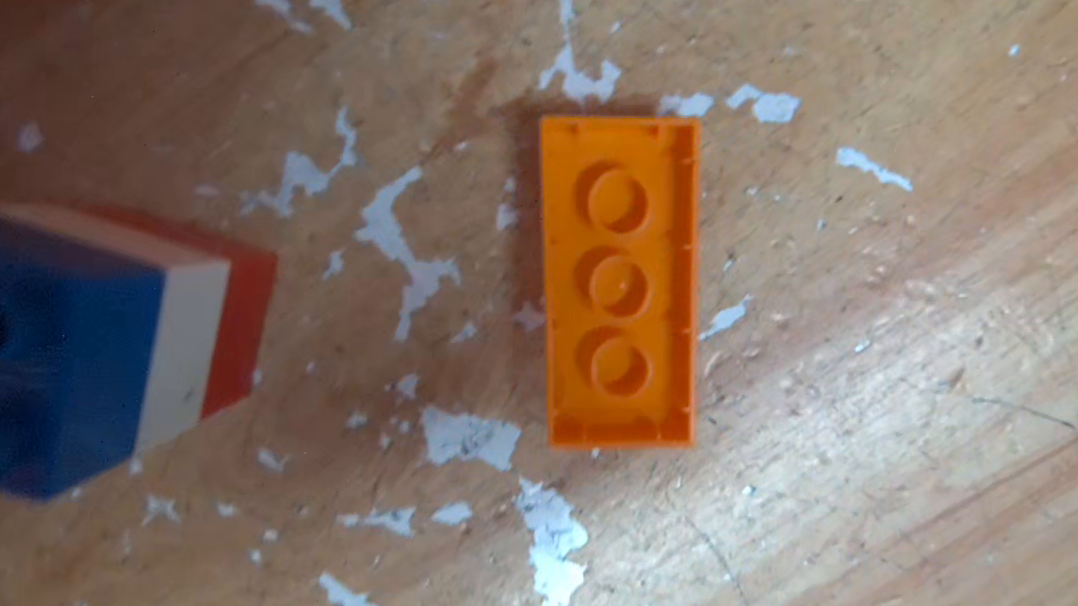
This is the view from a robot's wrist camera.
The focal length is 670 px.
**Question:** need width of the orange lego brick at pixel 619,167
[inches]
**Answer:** 1.2 inches.

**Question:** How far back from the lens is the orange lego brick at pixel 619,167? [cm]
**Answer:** 13.8 centimeters.

